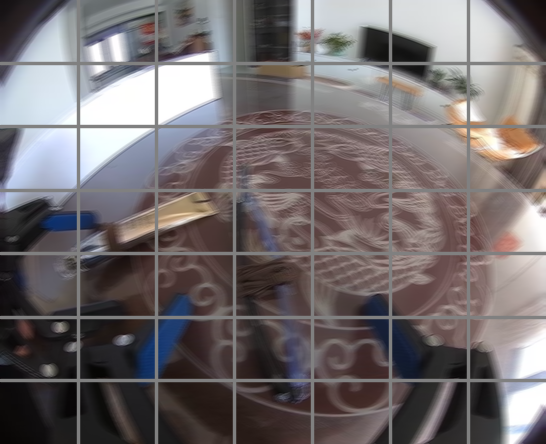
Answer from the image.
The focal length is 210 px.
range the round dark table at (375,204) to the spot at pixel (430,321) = 8.3 cm
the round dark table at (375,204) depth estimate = 13.0 cm
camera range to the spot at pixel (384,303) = 8.0 cm
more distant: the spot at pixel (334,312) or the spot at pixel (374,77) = the spot at pixel (374,77)
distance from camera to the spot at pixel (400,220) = 12.2 cm
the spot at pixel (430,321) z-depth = 8.2 cm
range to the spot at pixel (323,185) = 14.0 cm
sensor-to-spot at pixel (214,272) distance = 10.2 cm
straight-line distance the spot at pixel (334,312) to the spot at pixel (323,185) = 8.6 cm
